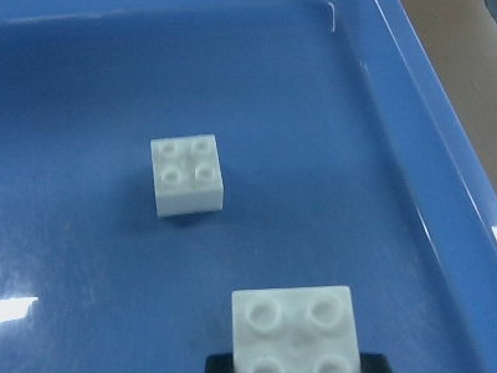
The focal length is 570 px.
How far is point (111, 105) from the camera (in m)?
0.318
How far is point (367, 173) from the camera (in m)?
0.305
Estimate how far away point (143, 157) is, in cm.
30.0
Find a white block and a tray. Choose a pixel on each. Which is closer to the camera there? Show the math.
White block: pixel (296, 345), depth ≈ 14.3 cm
Tray: pixel (54, 318), depth ≈ 24.8 cm
Depths: 14.3 < 24.8
Answer: white block
